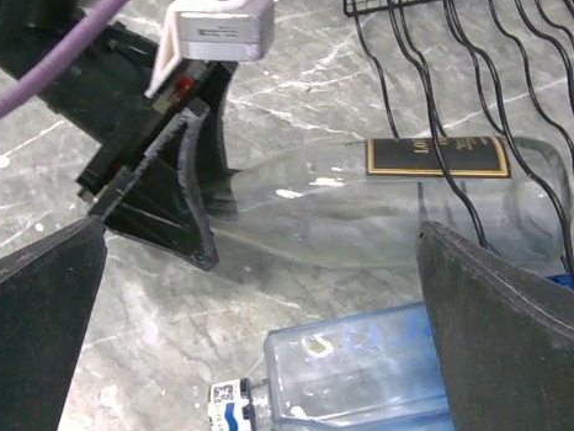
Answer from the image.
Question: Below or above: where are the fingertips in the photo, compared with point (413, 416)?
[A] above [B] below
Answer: [A] above

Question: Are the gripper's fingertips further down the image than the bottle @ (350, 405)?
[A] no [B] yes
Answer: [A] no

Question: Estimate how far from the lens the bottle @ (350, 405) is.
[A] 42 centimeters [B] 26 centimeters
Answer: [B] 26 centimeters

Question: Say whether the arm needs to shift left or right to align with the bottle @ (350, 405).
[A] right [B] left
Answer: [A] right

